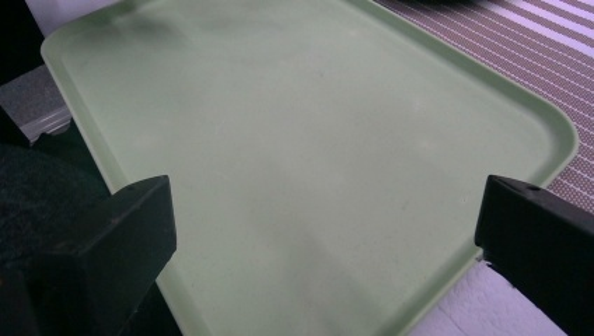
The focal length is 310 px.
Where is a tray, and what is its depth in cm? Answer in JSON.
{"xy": [327, 129], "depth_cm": 22.3}
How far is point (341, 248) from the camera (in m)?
0.178
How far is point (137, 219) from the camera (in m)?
0.070
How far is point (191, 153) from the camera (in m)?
0.220
